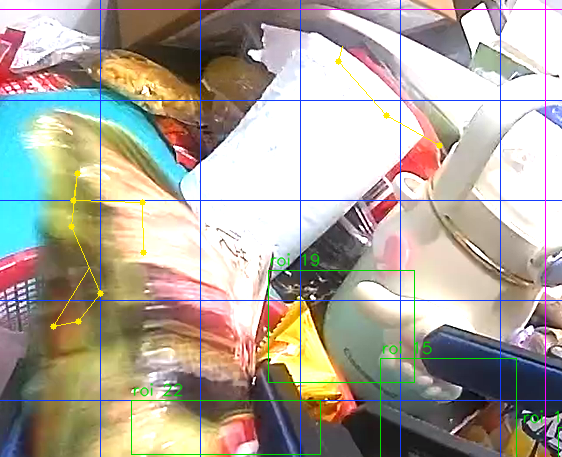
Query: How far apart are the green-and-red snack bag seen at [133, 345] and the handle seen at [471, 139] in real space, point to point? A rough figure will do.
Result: Looks like 7in.
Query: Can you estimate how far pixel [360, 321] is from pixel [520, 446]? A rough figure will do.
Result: My estimate is 4in.
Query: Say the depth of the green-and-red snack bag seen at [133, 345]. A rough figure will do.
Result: Maybe 3in.
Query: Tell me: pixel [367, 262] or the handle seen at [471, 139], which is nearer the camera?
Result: Should be the handle seen at [471, 139].
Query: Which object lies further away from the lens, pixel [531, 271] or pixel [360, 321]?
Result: Pixel [360, 321].
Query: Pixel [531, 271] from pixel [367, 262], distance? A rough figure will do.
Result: My estimate is 3in.
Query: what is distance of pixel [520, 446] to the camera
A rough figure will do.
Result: 9in from the camera.
